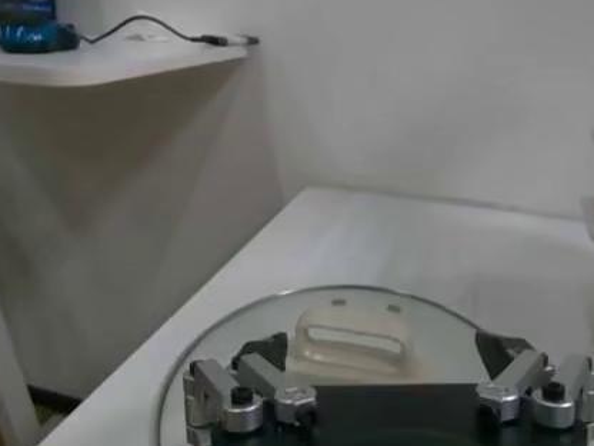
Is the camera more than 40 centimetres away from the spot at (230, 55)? Yep.
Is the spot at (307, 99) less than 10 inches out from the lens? Nope.
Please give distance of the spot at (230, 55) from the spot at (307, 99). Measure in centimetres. Close to 13.0 centimetres.
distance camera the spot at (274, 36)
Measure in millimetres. I'd say 723 millimetres.
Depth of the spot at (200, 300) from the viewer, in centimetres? Roughly 48.8 centimetres.
